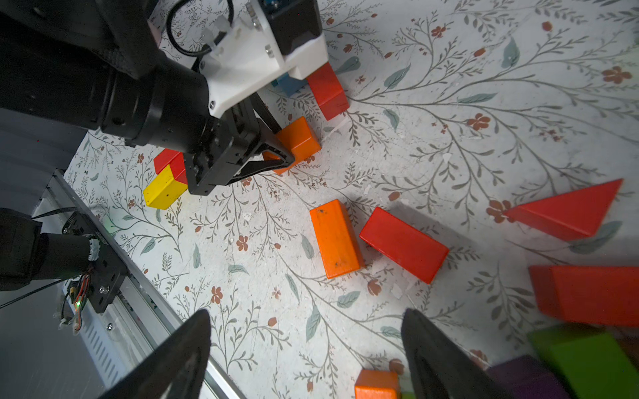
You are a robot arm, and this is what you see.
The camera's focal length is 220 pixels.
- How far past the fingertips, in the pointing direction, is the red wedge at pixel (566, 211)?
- 6.1cm
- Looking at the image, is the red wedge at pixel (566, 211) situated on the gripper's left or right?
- Right
